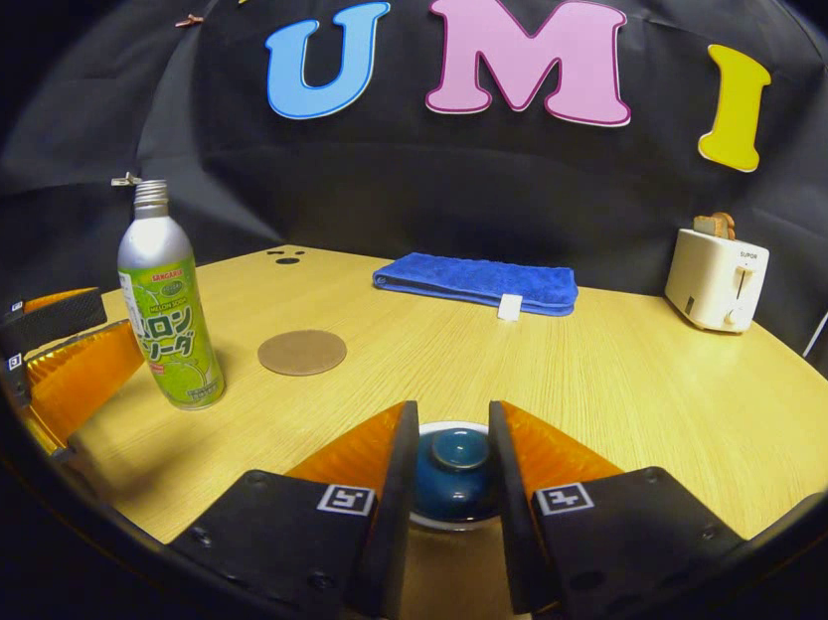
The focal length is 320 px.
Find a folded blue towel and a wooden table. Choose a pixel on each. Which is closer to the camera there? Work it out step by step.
Folded blue towel: pixel (475, 284), depth ≈ 57.0 cm
Wooden table: pixel (659, 382), depth ≈ 27.9 cm
Compare the depths: 27.9 < 57.0
Answer: wooden table
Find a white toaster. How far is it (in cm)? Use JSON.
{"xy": [717, 280], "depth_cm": 38.0}
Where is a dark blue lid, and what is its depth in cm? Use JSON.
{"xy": [457, 466], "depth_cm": 10.6}
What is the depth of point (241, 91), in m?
0.616
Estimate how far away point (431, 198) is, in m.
0.658
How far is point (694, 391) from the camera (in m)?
0.250
